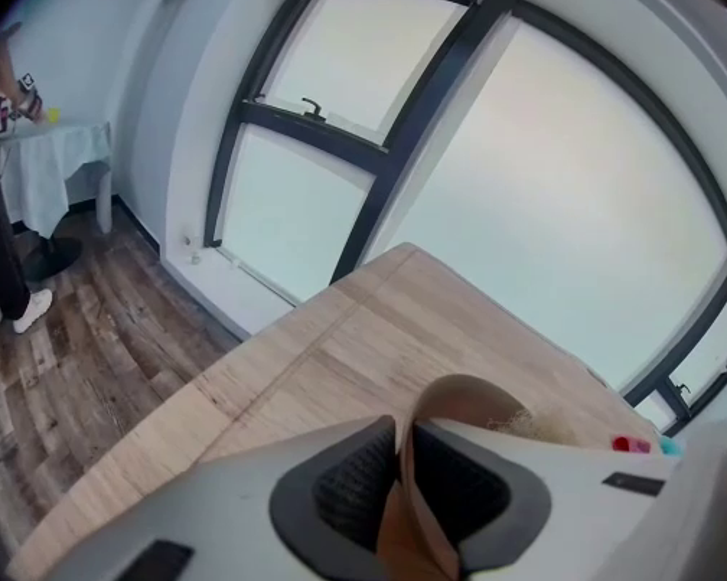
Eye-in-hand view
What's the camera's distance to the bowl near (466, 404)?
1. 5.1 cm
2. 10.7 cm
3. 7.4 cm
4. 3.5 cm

2. 10.7 cm

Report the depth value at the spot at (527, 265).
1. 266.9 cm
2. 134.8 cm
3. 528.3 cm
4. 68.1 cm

4. 68.1 cm

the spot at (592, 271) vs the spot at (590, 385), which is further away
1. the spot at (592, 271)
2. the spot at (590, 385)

1. the spot at (592, 271)

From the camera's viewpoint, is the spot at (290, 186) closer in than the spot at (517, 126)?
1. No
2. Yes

1. No

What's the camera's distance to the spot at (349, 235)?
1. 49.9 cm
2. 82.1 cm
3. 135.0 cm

2. 82.1 cm

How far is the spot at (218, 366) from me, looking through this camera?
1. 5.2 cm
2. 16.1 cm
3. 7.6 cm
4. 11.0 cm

4. 11.0 cm

